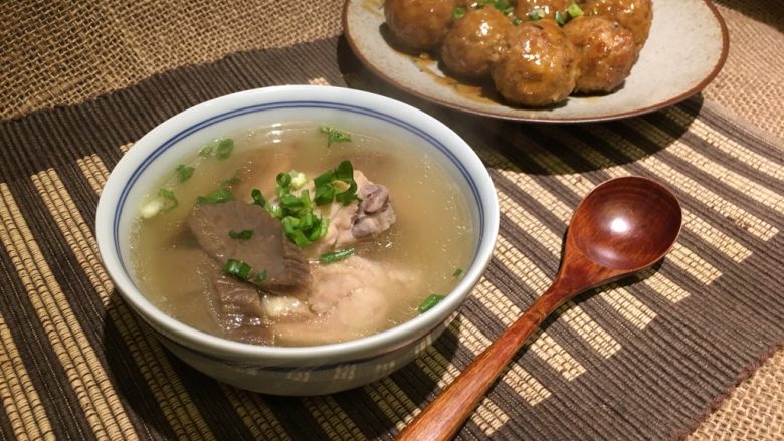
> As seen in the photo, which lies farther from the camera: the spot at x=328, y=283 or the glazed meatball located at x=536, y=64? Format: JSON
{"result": "glazed meatball located at x=536, y=64"}
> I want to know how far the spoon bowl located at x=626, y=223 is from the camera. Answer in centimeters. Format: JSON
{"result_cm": 33.7}
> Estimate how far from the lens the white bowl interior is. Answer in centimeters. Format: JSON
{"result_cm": 32.4}
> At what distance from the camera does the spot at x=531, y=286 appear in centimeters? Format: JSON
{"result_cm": 32.4}
